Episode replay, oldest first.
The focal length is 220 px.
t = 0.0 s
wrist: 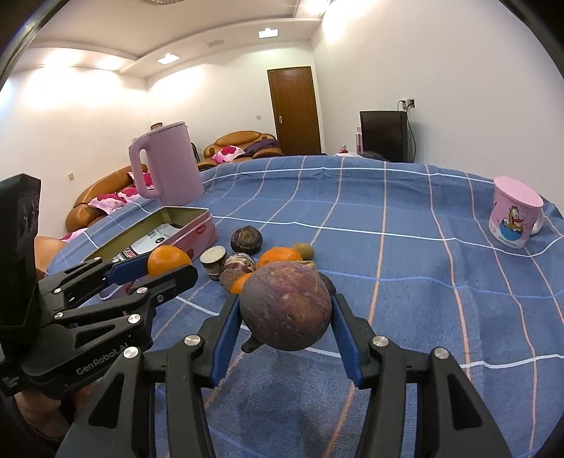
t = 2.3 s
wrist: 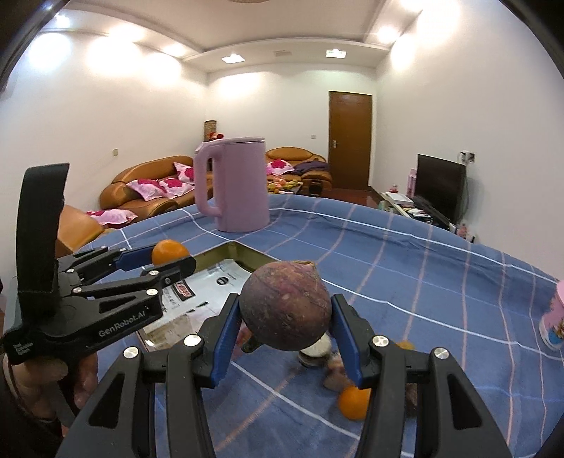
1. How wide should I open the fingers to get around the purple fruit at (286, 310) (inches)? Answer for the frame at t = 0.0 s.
1.8
